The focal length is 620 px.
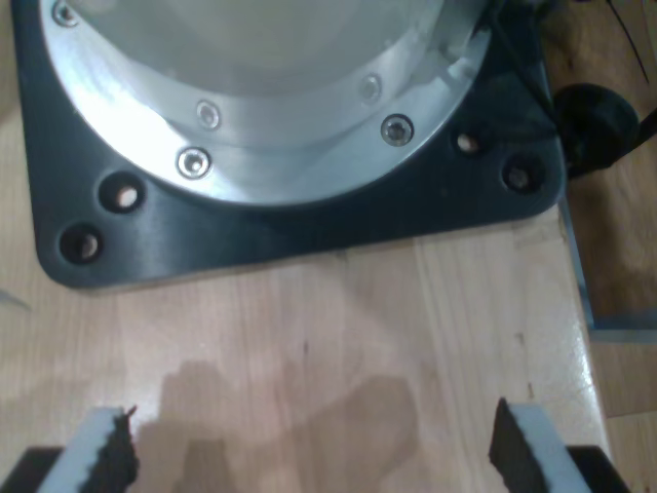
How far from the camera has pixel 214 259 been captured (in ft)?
0.564

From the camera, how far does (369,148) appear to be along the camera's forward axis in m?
0.164

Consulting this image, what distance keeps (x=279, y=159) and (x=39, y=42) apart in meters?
0.078

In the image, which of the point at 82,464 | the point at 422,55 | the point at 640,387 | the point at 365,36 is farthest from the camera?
the point at 640,387

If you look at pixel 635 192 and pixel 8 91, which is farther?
pixel 635 192

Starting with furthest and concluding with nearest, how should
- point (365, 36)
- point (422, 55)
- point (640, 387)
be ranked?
point (640, 387) → point (422, 55) → point (365, 36)

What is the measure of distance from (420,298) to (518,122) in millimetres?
57

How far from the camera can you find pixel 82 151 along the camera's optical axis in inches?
6.83

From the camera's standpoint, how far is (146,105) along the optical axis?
0.535 ft

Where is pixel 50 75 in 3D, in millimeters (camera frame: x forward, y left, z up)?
(176, 77, 49)

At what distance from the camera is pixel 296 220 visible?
0.173 metres

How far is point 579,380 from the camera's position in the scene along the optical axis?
0.173 metres

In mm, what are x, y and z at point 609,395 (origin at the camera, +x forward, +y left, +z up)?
(910, -403, -208)

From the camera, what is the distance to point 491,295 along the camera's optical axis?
17.6 cm

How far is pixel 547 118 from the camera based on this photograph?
17.7cm

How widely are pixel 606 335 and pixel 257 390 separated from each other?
48.4 centimetres

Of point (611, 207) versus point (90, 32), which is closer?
point (90, 32)

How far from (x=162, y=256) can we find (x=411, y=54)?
8.4 centimetres

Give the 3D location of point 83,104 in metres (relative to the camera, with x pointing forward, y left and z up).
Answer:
(0.164, 0.064, 0.038)

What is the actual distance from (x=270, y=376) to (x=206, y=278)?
0.106 feet

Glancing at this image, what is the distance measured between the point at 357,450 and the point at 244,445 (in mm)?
31

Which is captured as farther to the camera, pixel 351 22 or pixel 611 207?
pixel 611 207

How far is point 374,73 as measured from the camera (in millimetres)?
152
